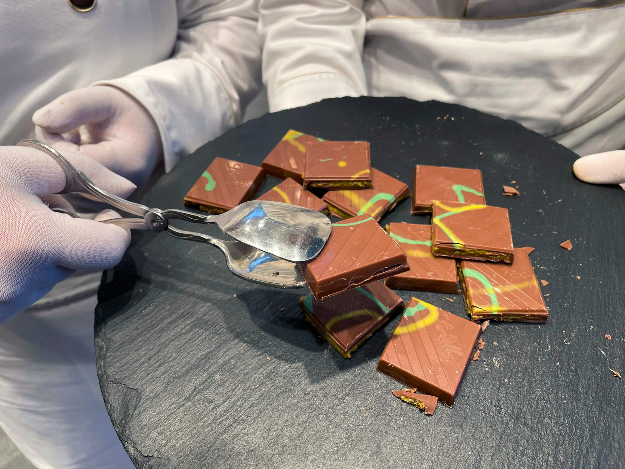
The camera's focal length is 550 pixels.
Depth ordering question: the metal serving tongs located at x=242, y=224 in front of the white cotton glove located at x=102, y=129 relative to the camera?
yes
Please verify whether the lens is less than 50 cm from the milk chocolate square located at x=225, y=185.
yes
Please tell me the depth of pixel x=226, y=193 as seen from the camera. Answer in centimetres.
Approximately 34.9 cm.
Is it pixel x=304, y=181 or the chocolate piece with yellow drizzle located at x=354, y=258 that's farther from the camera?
I'd go with pixel x=304, y=181.
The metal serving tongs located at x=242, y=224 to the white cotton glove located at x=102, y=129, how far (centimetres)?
Approximately 14.2 cm.
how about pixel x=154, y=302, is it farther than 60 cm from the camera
no
